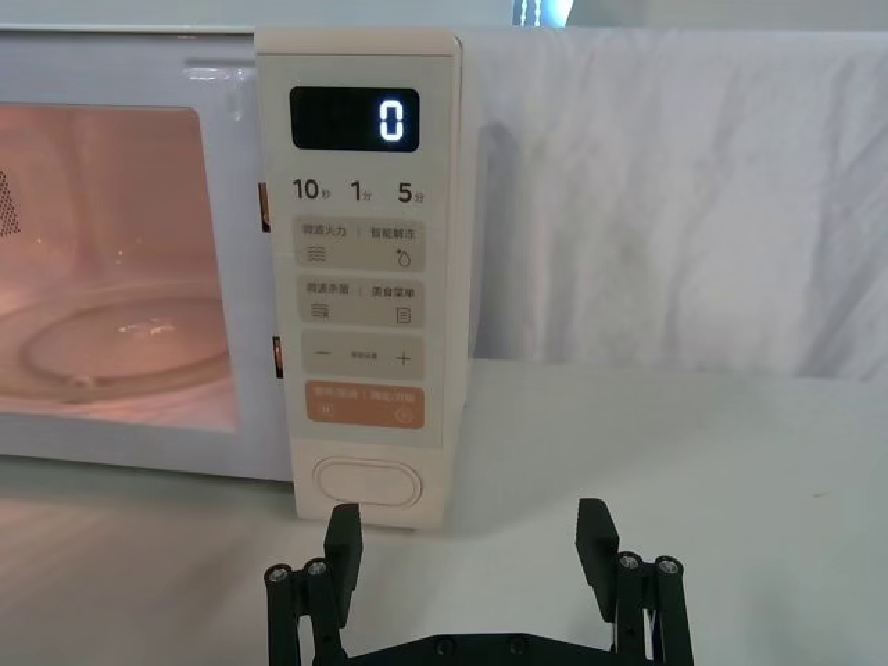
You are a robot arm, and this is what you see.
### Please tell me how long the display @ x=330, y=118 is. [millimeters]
about 52 mm

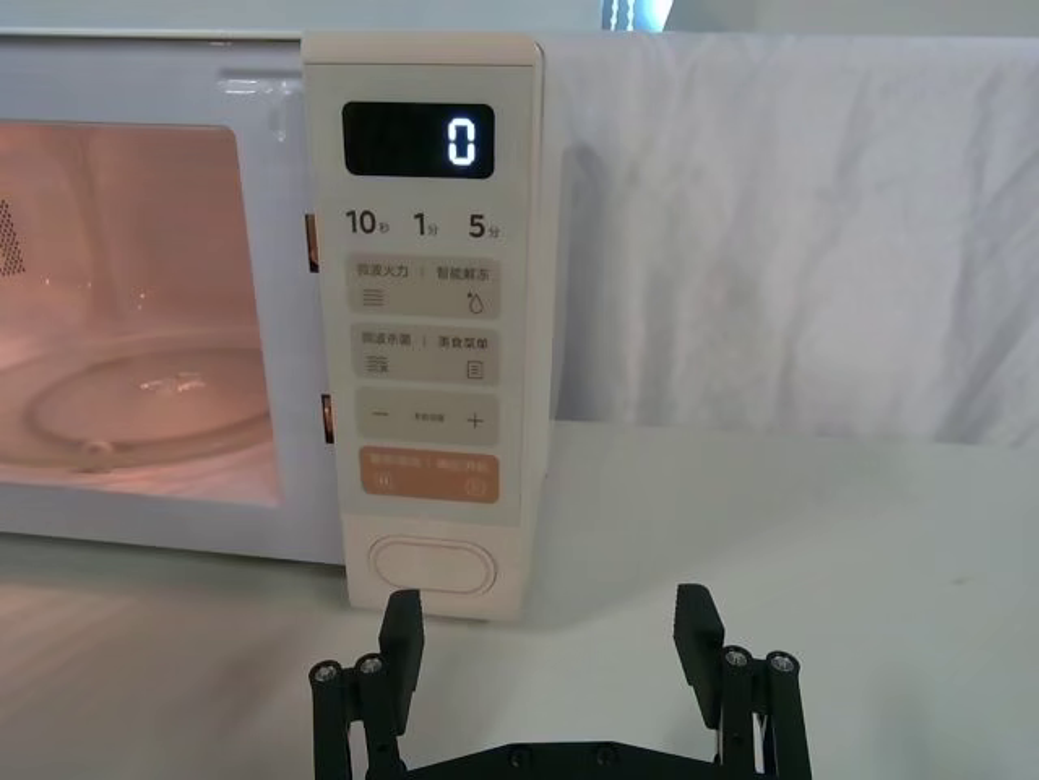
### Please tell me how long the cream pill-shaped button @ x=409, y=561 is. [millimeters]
about 58 mm

